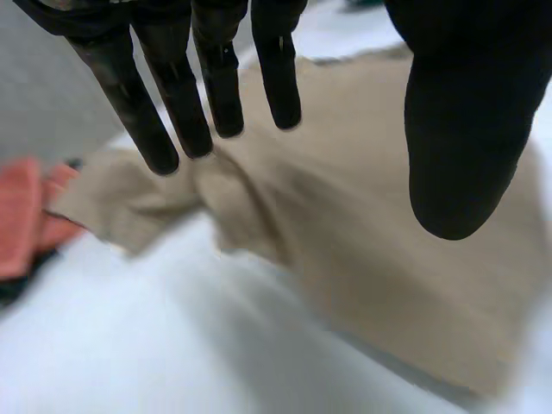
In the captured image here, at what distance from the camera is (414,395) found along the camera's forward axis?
8.08 inches

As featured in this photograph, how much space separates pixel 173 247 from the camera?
335 millimetres

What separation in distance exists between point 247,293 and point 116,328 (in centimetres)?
11.8

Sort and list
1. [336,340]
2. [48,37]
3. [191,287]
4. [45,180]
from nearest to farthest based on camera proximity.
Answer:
[336,340] < [191,287] < [45,180] < [48,37]

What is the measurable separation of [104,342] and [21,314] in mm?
135

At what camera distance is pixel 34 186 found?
0.429 metres

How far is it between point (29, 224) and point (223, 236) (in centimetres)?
24.4

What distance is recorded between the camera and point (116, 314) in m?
0.300

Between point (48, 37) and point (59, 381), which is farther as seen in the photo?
point (48, 37)

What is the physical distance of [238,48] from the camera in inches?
33.44

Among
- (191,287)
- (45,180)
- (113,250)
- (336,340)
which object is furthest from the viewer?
(45,180)

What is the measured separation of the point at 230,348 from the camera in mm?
258

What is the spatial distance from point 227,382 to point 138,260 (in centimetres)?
16.3

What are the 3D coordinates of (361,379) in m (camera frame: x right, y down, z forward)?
(0.055, 0.110, 0.219)

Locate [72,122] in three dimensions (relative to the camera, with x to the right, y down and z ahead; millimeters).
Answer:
(-415, -176, 680)

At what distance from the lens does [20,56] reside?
0.606 m

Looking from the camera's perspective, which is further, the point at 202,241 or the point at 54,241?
the point at 54,241

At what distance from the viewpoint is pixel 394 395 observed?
0.208 metres

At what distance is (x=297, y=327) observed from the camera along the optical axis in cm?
25.4

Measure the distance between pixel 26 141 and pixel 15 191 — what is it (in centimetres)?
28.2

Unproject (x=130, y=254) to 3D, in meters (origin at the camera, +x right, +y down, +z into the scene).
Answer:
(-0.154, 0.047, 0.356)

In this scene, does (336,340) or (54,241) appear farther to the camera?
(54,241)

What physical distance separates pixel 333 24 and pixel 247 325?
0.679 metres
